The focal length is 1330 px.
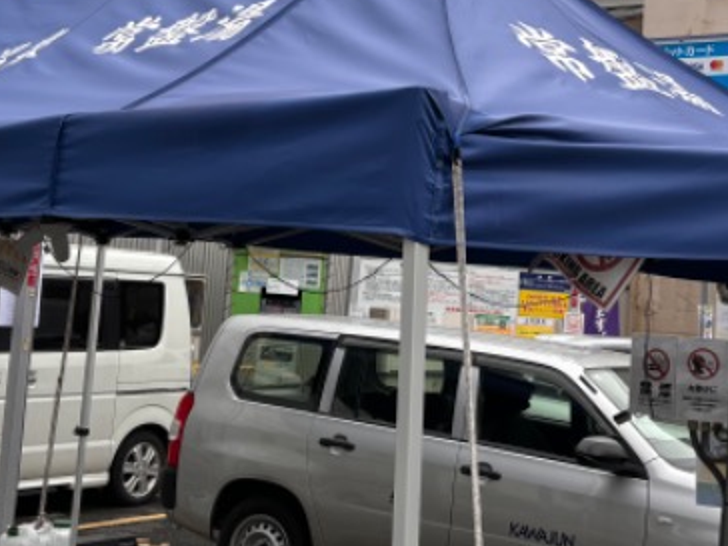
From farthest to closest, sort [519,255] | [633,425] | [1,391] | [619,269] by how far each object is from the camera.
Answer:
[1,391] > [633,425] > [519,255] > [619,269]

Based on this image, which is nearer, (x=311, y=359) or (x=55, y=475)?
(x=311, y=359)

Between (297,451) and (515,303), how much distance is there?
985 cm

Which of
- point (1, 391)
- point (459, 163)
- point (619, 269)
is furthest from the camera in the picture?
point (1, 391)

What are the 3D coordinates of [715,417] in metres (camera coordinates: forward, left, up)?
(4.76, -1.27, -0.52)

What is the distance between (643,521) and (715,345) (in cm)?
214

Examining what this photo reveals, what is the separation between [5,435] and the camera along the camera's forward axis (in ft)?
30.2

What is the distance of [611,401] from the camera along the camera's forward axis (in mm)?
7089

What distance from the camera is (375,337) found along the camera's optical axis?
801cm

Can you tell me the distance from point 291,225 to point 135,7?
6.71 feet

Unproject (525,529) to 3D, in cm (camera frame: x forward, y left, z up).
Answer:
(709, -86, -135)

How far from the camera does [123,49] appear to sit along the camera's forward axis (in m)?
4.60

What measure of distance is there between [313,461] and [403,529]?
4.57 m

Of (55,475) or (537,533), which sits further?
(55,475)

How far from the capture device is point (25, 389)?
9.16 m

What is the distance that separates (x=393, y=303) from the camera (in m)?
17.4

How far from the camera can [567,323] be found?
1745cm

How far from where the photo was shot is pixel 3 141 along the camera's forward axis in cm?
399

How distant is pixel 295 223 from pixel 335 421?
475 cm

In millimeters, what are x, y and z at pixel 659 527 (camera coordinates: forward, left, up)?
(6629, -1473, -1267)

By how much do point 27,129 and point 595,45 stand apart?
6.43ft

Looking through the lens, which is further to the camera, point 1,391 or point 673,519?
point 1,391

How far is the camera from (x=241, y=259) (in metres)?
16.2
